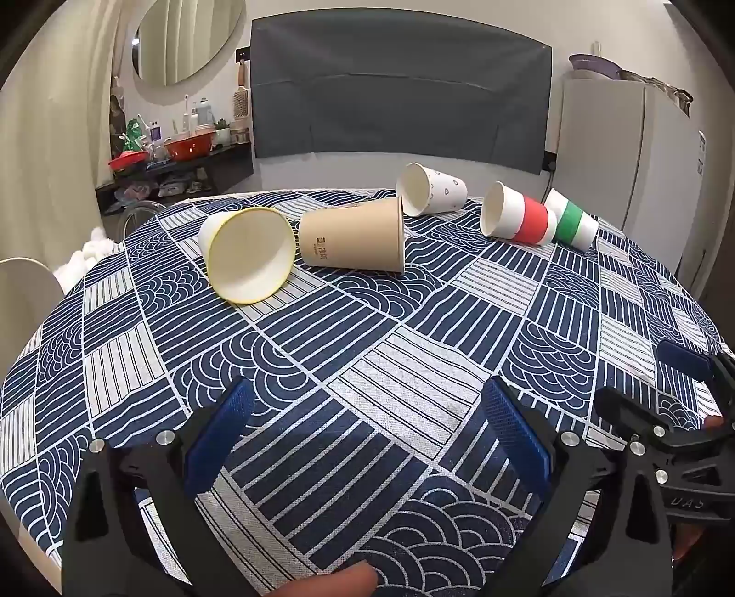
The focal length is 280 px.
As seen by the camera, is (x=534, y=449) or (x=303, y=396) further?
(x=303, y=396)

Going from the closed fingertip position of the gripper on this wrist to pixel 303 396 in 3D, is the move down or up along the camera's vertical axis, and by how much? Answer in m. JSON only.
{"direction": "down", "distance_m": 0.019}

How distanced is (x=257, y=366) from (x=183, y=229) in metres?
0.31

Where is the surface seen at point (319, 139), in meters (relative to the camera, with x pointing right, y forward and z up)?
(-0.172, 0.916, 0.588)

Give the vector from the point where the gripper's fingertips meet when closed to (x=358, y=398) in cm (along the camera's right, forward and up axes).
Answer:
(-0.4, 1.8, -2.0)

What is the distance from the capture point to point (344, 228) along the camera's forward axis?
219mm

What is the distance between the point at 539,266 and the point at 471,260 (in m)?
0.09

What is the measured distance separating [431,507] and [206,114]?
124.6 cm

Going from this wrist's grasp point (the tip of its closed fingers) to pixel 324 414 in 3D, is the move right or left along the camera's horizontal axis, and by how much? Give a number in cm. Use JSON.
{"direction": "left", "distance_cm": 2.2}

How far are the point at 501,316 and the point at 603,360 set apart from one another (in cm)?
10.1

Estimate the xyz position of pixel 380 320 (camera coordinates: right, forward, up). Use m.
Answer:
(0.010, 0.202, -0.015)

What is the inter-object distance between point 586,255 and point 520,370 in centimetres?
30.7

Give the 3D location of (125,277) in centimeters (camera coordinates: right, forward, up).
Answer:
(-28.3, 24.1, 2.6)

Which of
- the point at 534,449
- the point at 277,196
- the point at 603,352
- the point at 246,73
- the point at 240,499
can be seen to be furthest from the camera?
the point at 246,73

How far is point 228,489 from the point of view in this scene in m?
0.10

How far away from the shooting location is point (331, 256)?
23.1cm

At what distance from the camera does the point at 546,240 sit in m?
0.31

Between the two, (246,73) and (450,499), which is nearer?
(450,499)

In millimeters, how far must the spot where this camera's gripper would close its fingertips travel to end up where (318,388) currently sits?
38

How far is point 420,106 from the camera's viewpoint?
2.722 ft

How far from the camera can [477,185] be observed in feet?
3.29

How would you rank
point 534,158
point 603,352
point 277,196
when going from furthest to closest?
point 534,158 → point 277,196 → point 603,352

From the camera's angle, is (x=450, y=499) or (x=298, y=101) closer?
(x=450, y=499)

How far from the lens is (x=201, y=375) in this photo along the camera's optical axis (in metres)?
0.15

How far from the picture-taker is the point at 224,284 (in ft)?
0.65

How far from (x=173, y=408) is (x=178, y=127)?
1201 mm

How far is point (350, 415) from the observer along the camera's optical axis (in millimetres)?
140
